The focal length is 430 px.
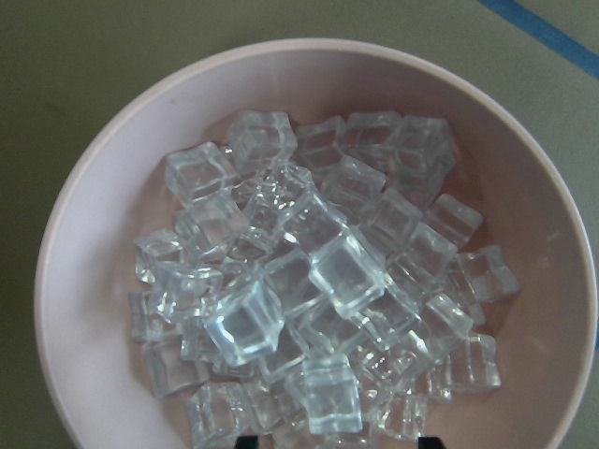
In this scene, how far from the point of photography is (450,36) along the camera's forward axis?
0.233 meters

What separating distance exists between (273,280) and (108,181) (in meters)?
0.079

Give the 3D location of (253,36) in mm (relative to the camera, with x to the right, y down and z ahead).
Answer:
(-26, -101, 236)

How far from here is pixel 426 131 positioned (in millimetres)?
175

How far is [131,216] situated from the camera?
194 millimetres

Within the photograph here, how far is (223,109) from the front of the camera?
0.595 ft

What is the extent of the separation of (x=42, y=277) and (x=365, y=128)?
140mm

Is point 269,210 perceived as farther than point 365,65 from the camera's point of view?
Yes

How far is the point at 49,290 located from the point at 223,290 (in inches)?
2.66

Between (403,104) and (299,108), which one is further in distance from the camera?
(299,108)

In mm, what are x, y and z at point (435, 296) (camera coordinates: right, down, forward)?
(60, 32, 192)

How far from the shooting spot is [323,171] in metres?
0.197

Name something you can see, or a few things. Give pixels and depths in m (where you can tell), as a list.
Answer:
- ice [309,280]
- pink bowl [90,201]: 0.162 m

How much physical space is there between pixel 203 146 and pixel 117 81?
8.4 centimetres

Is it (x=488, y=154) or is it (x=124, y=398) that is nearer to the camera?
(x=488, y=154)

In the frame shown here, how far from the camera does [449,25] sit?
0.762ft

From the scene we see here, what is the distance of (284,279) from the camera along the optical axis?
0.627 feet

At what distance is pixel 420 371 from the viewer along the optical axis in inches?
7.84
